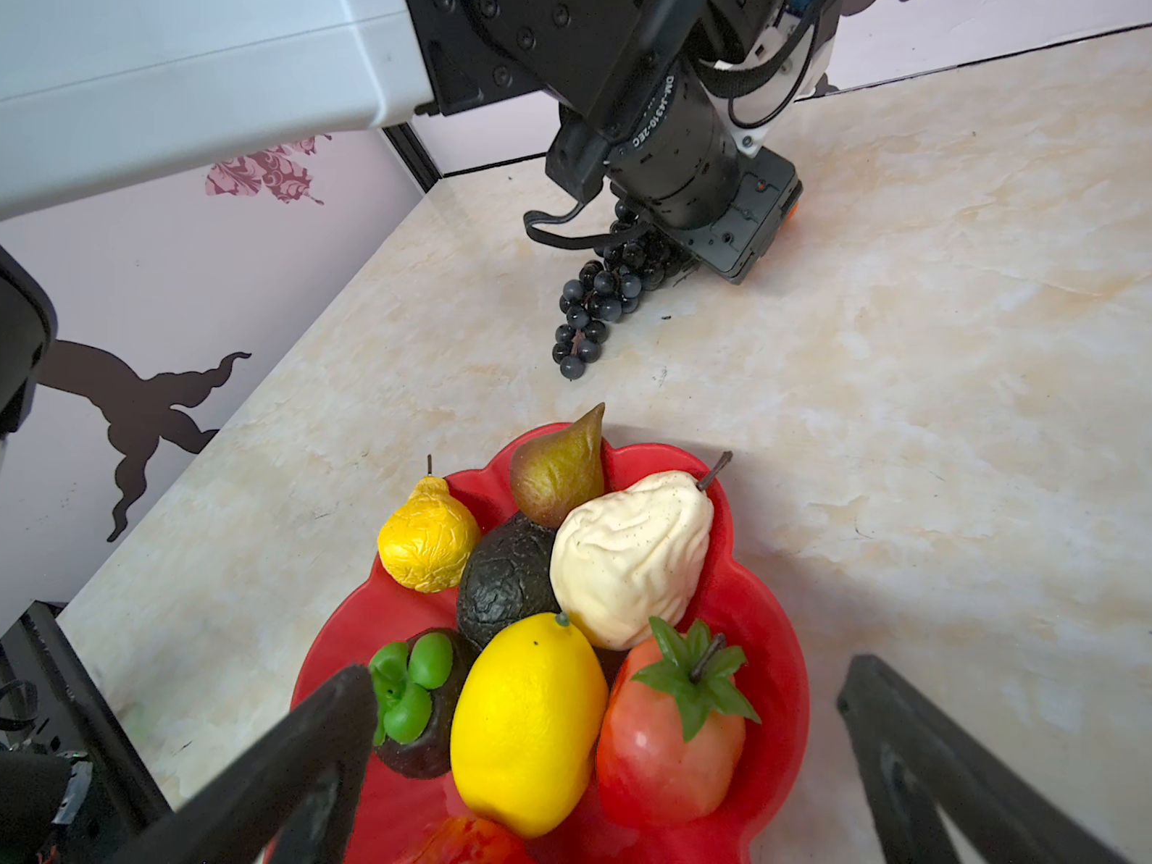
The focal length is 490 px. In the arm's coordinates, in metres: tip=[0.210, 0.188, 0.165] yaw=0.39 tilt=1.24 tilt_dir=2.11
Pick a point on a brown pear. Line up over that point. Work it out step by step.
Brown pear: at (557, 463)
Going straight down, the gripper lands at: (738, 783)
Error right in the picture ≈ -0.065 m
Error up in the picture ≈ 0.124 m
Picture right, in the arm's axes = (cos(yaw), sin(yaw)) = (cos(0.39), sin(0.39)) = (0.925, 0.380)
Picture up, in the arm's axes = (-sin(yaw), cos(yaw)) = (-0.380, 0.925)
Move = error right · picture right + error up · picture up = -0.065 · (0.925, 0.380) + 0.124 · (-0.380, 0.925) = (-0.107, 0.090) m
Goal = tip + move = (0.210, 0.188) + (-0.107, 0.090) = (0.103, 0.278) m
Length of the move = √((-0.107)² + 0.090²) = 0.140 m
Lined up to begin with (within 0.02 m)? 0.140 ≥ 0.02, so no
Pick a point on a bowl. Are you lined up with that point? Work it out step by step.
Bowl: at (383, 612)
Going straight down, the gripper lands at: (738, 783)
Error right in the picture ≈ -0.195 m
Error up in the picture ≈ 0.085 m
Picture right, in the arm's axes = (cos(yaw), sin(yaw)) = (cos(0.39), sin(0.39)) = (0.925, 0.380)
Picture up, in the arm's axes = (-sin(yaw), cos(yaw)) = (-0.380, 0.925)
Move = error right · picture right + error up · picture up = -0.195 · (0.925, 0.380) + 0.085 · (-0.380, 0.925) = (-0.213, 0.005) m
Goal = tip + move = (0.210, 0.188) + (-0.213, 0.005) = (-0.003, 0.193) m
Length of the move = √((-0.213)² + 0.005²) = 0.213 m
Lined up (within 0.02 m)? 0.213 ≥ 0.02, so no
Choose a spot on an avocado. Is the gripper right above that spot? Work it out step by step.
Avocado: at (504, 587)
Going straight down, the gripper lands at: (738, 783)
Error right in the picture ≈ -0.102 m
Error up in the picture ≈ 0.078 m
Picture right, in the arm's axes = (cos(yaw), sin(yaw)) = (cos(0.39), sin(0.39)) = (0.925, 0.380)
Picture up, in the arm's axes = (-sin(yaw), cos(yaw)) = (-0.380, 0.925)
Move = error right · picture right + error up · picture up = -0.102 · (0.925, 0.380) + 0.078 · (-0.380, 0.925) = (-0.124, 0.033) m
Goal = tip + move = (0.210, 0.188) + (-0.124, 0.033) = (0.086, 0.221) m
Length of the move = √((-0.124)² + 0.033²) = 0.128 m
Lined up (within 0.02 m)? 0.128 ≥ 0.02, so no
